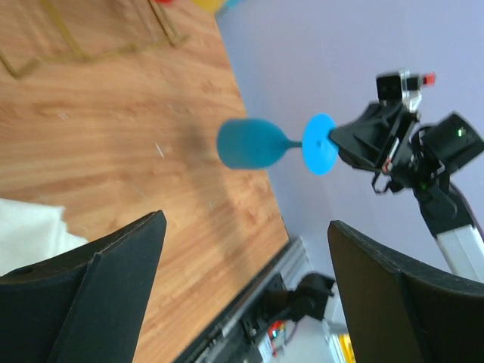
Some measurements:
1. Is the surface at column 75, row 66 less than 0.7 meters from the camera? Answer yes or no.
yes
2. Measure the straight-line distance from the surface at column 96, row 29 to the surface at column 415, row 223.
About 80.4 centimeters apart.
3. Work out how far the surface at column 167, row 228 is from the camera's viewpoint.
Around 46.1 centimeters.
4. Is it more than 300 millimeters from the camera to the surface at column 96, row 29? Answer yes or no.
yes
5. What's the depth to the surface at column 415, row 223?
About 75.1 centimeters from the camera.
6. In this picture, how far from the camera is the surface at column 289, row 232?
It's about 91.4 centimeters away.
